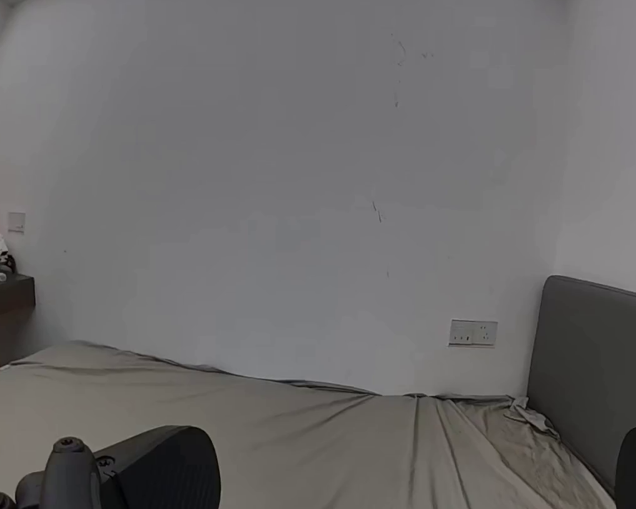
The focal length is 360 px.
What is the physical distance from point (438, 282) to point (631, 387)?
2.501ft

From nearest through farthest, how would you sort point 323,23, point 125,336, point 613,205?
point 613,205 → point 323,23 → point 125,336

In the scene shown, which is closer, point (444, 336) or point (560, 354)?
point (560, 354)

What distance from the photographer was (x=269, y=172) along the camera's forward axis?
1.220 m

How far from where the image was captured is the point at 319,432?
946 millimetres

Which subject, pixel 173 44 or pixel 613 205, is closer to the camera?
pixel 613 205

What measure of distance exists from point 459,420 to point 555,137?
1.132 m

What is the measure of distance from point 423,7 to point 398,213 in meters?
0.830

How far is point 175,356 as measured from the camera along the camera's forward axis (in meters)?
1.302

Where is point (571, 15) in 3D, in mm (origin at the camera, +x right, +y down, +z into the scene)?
(942, -1010, 968)

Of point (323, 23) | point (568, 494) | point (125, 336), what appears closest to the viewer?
point (568, 494)

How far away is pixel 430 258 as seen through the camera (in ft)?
3.952

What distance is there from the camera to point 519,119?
113.5 cm

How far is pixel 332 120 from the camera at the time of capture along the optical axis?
119.3 centimetres

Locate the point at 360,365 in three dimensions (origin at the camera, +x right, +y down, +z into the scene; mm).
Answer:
(145, 405, 1252)

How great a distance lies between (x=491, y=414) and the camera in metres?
1.020

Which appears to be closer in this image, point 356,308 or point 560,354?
point 560,354

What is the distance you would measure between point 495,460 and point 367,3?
1.605m

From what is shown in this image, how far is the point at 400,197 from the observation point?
3.924 feet

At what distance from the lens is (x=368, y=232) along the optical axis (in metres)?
1.214

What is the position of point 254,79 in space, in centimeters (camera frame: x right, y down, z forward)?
(-25.8, -62.3, 120.1)

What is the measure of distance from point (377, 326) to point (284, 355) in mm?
354

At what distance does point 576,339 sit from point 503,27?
122.5 cm
